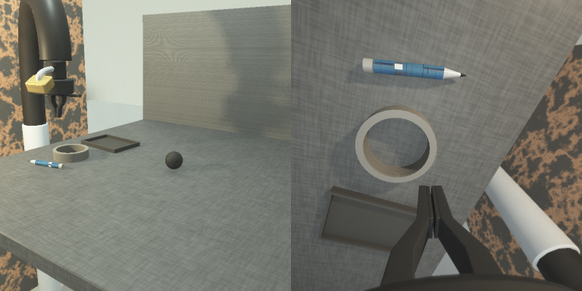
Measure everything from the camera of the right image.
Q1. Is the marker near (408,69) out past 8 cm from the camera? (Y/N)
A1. Y

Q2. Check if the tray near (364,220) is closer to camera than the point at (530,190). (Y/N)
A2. Y

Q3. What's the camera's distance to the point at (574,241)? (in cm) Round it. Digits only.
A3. 46

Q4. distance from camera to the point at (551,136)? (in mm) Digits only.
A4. 594

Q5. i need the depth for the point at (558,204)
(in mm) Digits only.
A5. 515

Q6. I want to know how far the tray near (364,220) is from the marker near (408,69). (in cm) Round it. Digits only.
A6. 23

